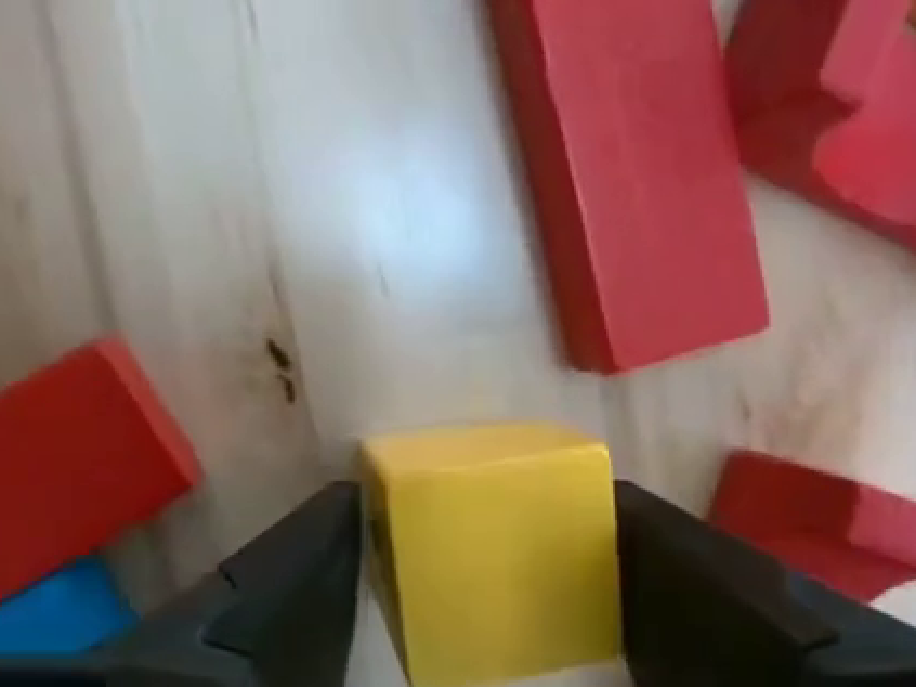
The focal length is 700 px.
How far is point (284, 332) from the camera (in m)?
0.112
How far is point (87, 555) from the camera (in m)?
0.099
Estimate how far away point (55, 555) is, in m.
0.095
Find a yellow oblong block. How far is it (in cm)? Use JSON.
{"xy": [492, 547], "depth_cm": 8.7}
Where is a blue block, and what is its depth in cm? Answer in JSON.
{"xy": [31, 614], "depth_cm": 9.5}
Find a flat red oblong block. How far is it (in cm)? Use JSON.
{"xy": [626, 161], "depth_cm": 10.4}
